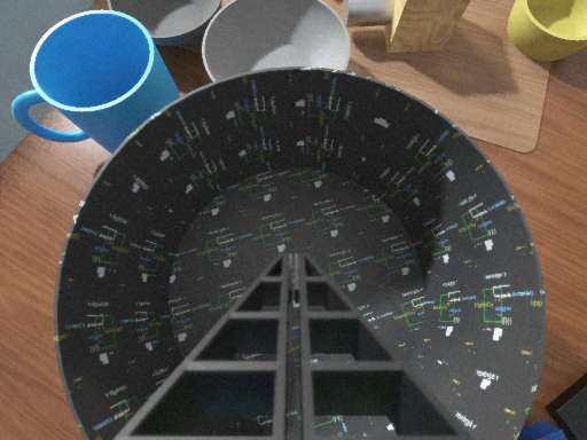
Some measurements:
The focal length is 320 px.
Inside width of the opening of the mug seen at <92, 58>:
9 cm
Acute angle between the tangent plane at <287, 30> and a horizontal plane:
37 deg
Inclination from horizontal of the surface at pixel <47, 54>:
90 deg
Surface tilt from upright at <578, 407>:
90 deg
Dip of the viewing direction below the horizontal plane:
75 deg
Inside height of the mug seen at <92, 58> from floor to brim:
9 cm
